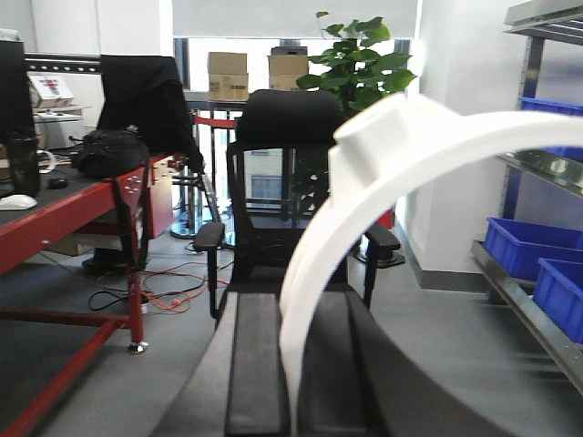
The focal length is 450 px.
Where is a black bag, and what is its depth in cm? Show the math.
Position in the image: (108, 150)
Edges: (71, 160), (144, 145)
Size in pixels = sqrt((144 - 71)^2 + (160 - 145)^2) = 75 px
Real size ≈ 27.5 cm
Depth = focal length * real size / size in pixels = 450 * 27.5 / 75 = 165.0 cm
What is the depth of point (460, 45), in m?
2.068
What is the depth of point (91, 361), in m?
1.833
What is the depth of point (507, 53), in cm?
203.8
